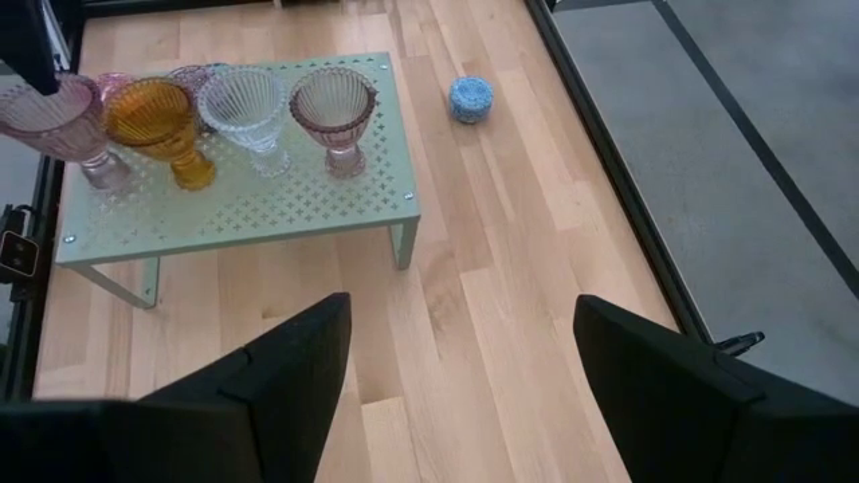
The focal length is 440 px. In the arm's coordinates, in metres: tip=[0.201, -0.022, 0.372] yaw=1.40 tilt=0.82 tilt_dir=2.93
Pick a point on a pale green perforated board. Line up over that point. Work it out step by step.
Pale green perforated board: pixel (267, 200)
Spot straight below the gripper: (422, 423)
Offset right in the picture: about -0.150 m
Offset up in the picture: about 0.184 m
Picture right, in the arm's axes = (cos(yaw), sin(yaw)) = (cos(1.40), sin(1.40)) = (0.170, 0.985)
Picture up, in the arm's axes = (-sin(yaw), cos(yaw)) = (-0.985, 0.170)
Move = offset right * picture right + offset up * picture up = -0.150 * (0.170, 0.985) + 0.184 * (-0.985, 0.170) = (-0.207, -0.116) m
Target = tip + move = (0.201, -0.022) + (-0.207, -0.116) = (-0.006, -0.138) m
Length of the move = sqrt((-0.207)^2 + (-0.116)^2) = 0.237 m
Already lined up (within 0.02 m)? 0.237 >= 0.02, so no
